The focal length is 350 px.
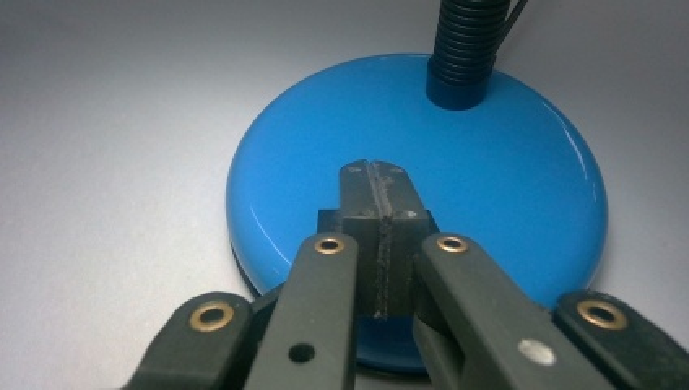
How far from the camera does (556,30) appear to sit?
20.8cm

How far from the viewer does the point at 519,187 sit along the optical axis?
11.9cm

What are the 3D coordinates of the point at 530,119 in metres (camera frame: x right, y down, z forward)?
(0.072, -0.029, 0.136)

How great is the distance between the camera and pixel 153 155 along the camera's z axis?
172 mm

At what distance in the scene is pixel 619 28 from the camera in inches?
8.06

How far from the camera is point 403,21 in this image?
0.728 feet

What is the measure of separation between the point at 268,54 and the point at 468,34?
13.2cm

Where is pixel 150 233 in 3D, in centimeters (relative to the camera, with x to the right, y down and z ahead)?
(-8.0, 1.6, 14.6)

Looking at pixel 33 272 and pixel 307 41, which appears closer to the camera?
pixel 33 272

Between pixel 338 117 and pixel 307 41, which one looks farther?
pixel 307 41

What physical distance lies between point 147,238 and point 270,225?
0.064m

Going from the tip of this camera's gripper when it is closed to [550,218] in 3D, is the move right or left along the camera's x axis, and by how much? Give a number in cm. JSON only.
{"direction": "right", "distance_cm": 5.7}

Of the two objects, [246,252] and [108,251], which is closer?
[246,252]

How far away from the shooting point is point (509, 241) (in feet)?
0.355

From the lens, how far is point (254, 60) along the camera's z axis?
211 mm

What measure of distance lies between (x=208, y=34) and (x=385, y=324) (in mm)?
222

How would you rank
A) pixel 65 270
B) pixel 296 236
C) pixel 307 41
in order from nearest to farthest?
1. pixel 296 236
2. pixel 65 270
3. pixel 307 41

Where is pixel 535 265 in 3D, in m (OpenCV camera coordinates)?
(0.057, 0.021, 0.104)

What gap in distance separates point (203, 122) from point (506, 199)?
14.7 centimetres

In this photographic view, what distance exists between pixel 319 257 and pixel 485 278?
3.1cm

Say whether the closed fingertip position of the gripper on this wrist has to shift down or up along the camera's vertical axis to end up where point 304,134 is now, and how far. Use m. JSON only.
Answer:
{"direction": "up", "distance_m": 0.030}

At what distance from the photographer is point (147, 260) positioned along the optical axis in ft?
0.455

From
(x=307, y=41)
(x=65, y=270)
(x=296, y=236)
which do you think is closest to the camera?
(x=296, y=236)

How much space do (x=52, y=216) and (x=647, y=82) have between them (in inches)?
11.44

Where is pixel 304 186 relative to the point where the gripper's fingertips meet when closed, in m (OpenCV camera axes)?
(-0.023, -0.010, 0.011)

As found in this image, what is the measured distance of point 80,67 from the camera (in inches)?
8.68

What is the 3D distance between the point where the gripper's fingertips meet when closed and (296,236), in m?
0.025
